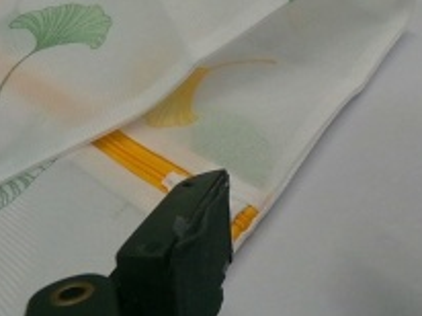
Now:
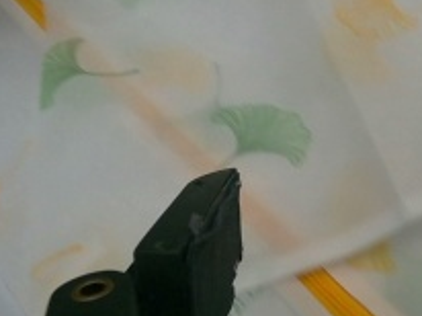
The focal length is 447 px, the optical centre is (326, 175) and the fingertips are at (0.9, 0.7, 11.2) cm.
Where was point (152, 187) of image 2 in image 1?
out of view
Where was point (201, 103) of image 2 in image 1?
out of view
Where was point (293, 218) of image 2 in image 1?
[89, 93]
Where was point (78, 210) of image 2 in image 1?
out of view
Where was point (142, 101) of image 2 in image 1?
out of view
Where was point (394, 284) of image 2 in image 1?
[196, 134]
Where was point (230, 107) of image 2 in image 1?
[30, 12]
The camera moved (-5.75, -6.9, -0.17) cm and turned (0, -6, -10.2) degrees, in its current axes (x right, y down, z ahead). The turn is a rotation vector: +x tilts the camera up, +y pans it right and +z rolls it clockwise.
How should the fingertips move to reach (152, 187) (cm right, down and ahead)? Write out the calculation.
In image 1: out of view, so can't triangulate
Estimated depth ≈ 21.2 cm
Right of the camera = (x − centre x) × depth ÷ focal length = (152 − 326) × 21.2 ÷ 447 = -8.3 cm
Down from the camera = (y − centre y) × depth ÷ focal length = (187 − 175) × 21.2 ÷ 447 = 0.6 cm
Offset = (right, down, depth) − fingertips = (-8.3, 0.6, 21.2) − (0.9, 0.7, 11.2) = (-9.2, -0.1, 10.0) cm
Between the fingers? no
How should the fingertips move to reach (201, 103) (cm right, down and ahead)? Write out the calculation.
In image 1: out of view, so can't triangulate
Estimated depth ≈ 24.1 cm
Right of the camera = (x − centre x) × depth ÷ focal length = (201 − 326) × 24.1 ÷ 447 = -6.7 cm
Down from the camera = (y − centre y) × depth ÷ focal length = (103 − 175) × 24.1 ÷ 447 = -3.9 cm
Offset = (right, down, depth) − fingertips = (-6.7, -3.9, 24.1) − (0.9, 0.7, 11.2) = (-7.6, -4.6, 12.9) cm
Between the fingers? no
